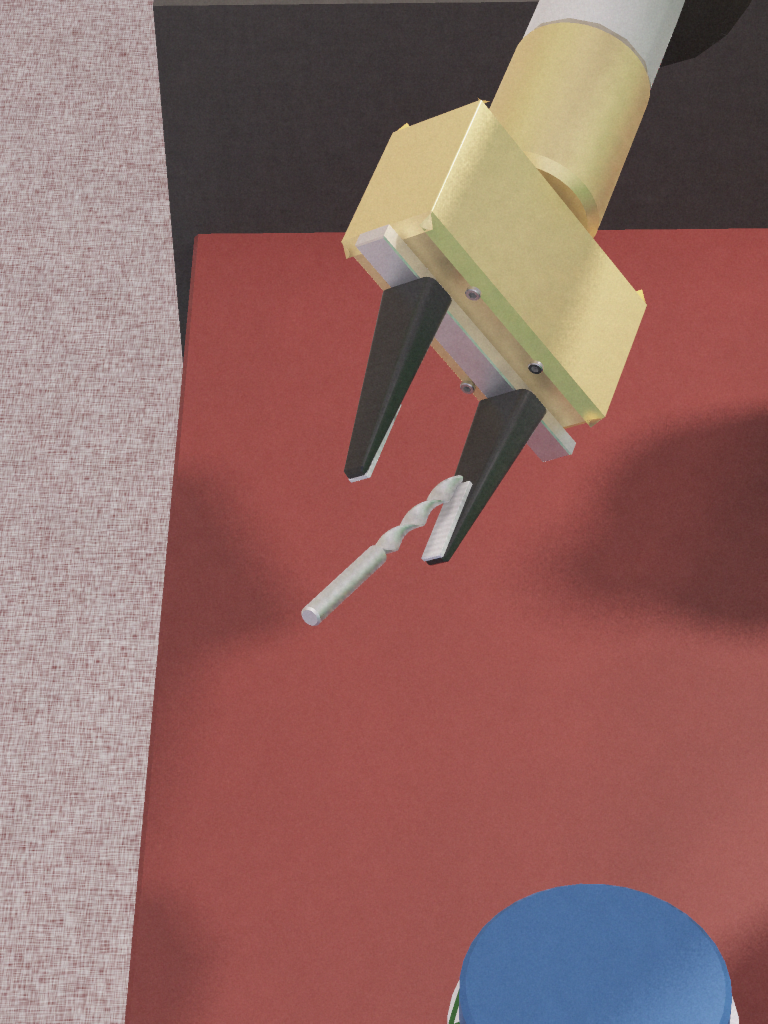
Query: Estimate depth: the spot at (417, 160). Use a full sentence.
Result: The depth at the spot at (417, 160) is 91.6 cm.
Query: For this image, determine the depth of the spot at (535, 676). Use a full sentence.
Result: From the lens, the spot at (535, 676) is about 112.4 cm away.
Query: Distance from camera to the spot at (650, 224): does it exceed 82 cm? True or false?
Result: true
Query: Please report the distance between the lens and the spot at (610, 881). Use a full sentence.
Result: Looking through the camera, the spot at (610, 881) is about 104.9 cm away.
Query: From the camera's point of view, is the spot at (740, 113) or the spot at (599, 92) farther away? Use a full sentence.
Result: Between the spot at (599, 92) and the spot at (740, 113), the greater distance from the camera belongs to the spot at (740, 113).
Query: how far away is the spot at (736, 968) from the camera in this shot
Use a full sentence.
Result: The depth at the spot at (736, 968) is 102.0 cm.
